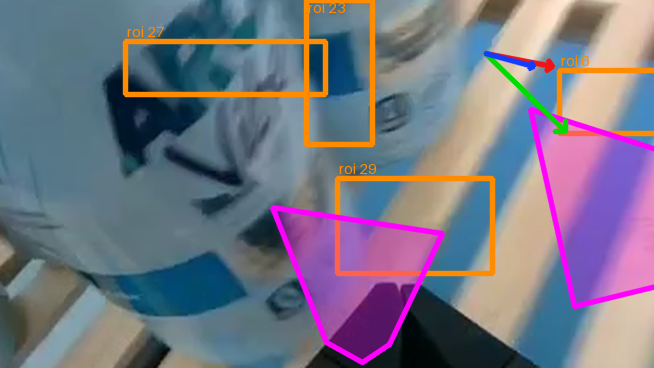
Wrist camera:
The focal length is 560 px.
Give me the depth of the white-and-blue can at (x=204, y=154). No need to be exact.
About 78 mm

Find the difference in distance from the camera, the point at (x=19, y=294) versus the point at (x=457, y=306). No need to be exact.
About 25 mm

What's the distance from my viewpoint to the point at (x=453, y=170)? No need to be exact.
About 152 mm

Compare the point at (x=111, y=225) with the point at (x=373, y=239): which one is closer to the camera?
The point at (x=111, y=225)

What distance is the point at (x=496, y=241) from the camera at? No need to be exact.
About 139 mm

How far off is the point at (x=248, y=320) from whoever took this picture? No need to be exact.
About 107 mm

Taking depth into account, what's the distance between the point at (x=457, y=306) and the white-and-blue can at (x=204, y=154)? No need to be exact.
About 77 mm

